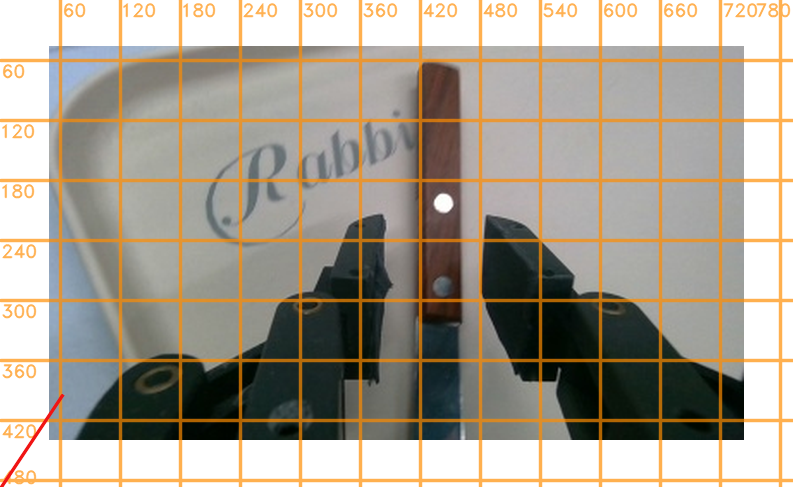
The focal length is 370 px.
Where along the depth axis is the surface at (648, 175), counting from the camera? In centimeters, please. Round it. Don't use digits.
Seventeen centimetres
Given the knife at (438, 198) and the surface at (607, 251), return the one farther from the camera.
The surface at (607, 251)
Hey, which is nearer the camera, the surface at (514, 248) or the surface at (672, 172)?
The surface at (514, 248)
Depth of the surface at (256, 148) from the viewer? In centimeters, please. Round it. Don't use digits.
Twelve centimetres
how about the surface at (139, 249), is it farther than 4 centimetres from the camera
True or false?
True
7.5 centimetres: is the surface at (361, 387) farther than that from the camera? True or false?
True
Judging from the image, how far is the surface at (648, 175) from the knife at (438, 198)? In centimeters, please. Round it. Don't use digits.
Eleven centimetres
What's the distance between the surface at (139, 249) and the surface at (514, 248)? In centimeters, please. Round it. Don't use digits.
Ten centimetres
